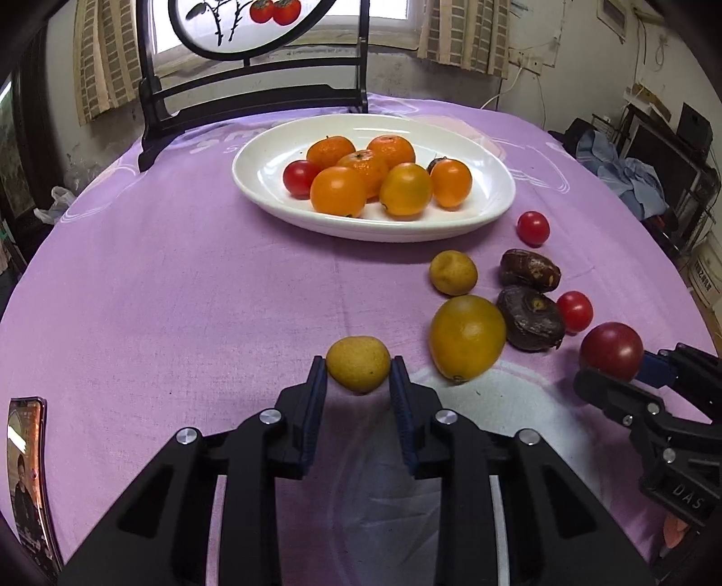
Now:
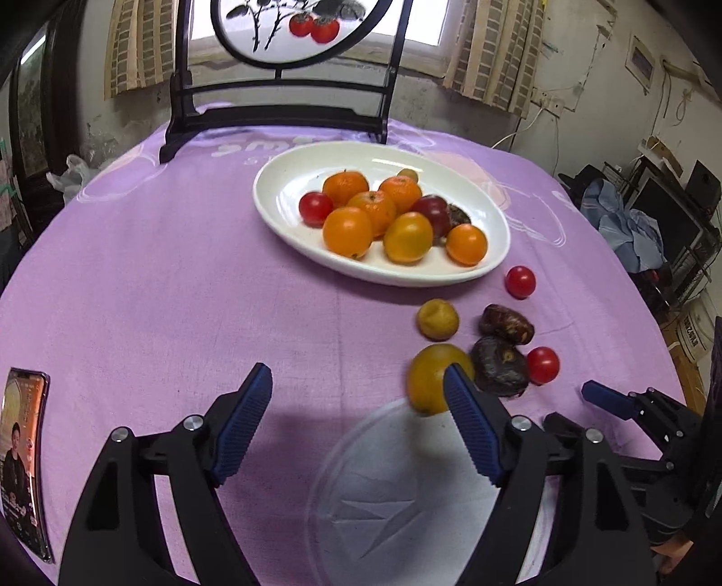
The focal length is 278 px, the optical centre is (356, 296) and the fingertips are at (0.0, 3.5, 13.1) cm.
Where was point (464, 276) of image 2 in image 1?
[473, 221]
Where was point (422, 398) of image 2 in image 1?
[451, 362]
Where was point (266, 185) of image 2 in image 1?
[247, 165]
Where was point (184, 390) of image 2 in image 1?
[176, 391]
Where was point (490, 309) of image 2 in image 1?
[509, 254]
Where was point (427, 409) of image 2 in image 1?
[460, 375]
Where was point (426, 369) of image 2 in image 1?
[450, 327]
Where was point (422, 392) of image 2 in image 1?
[450, 355]
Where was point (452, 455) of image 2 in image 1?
[492, 427]
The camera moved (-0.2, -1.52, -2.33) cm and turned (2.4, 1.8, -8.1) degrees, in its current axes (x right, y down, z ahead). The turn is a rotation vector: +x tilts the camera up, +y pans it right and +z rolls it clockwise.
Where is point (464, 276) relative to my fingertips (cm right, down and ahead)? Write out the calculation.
In image 1: (473, 221)
Lens distortion: too large to triangulate
Estimated depth ~ 17.9 cm
Right of the camera ~ 7.3 cm
Down from the camera ~ -1.4 cm
From the fingertips = (right, down, depth) - fingertips = (7.3, -1.4, 17.9) - (0.0, 3.5, 13.1) = (7.3, -4.9, 4.8) cm
Between the fingers? no
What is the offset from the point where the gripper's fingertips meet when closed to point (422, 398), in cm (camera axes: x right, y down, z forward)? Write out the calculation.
In image 1: (451, 362)
Lens distortion: too large to triangulate
Estimated depth ~ 13.7 cm
Right of the camera ~ 3.5 cm
Down from the camera ~ 5.4 cm
From the fingertips = (right, down, depth) - fingertips = (3.5, 5.4, 13.7) - (0.0, 3.5, 13.1) = (3.5, 1.9, 0.6) cm
Between the fingers? no
